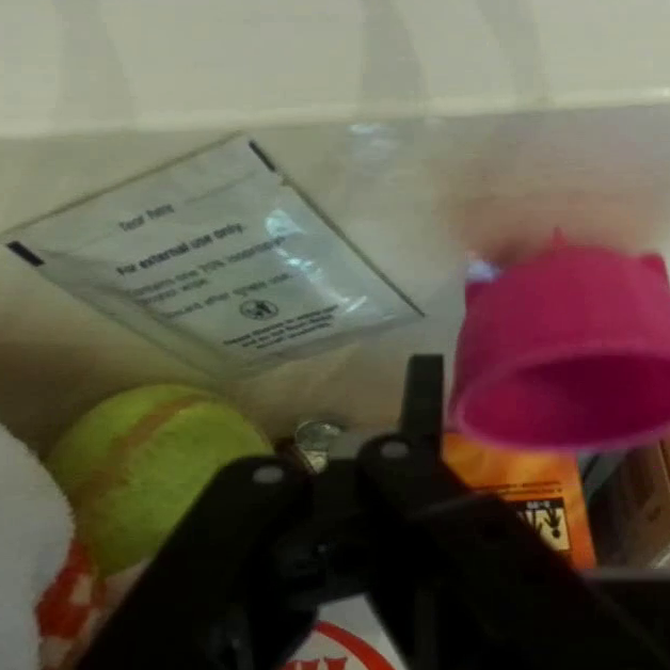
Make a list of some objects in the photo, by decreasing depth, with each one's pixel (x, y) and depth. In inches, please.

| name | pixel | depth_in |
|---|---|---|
| orange cardboard box | [544, 490] | 10.3 |
| green tennis ball | [129, 469] | 7.7 |

